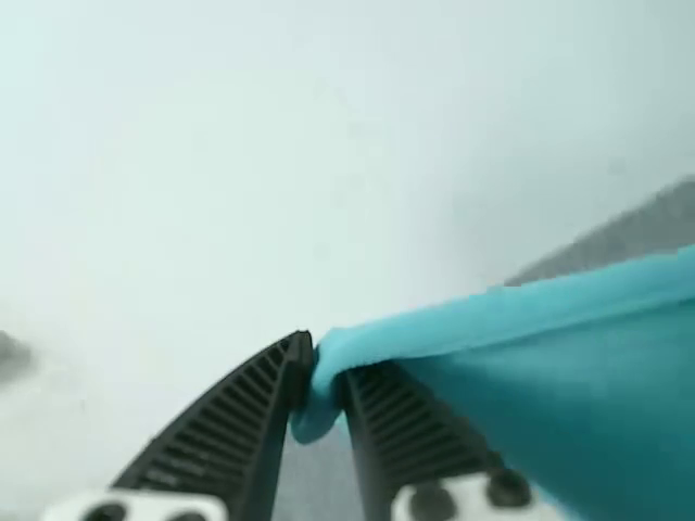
Question: The spot at x=421, y=246 and the spot at x=139, y=335: distance in centimetres? Tell me briefly.
Answer: The spot at x=139, y=335 lies at a distance from the spot at x=421, y=246 of about 29.5 centimetres.

Question: the spot at x=155, y=396 further than 100 centimetres from cam
Yes or no?
Answer: no

Question: Range to the spot at x=139, y=335 in centimetres? Tell me briefly.
Answer: The spot at x=139, y=335 lies at roughly 49.4 centimetres from the camera.

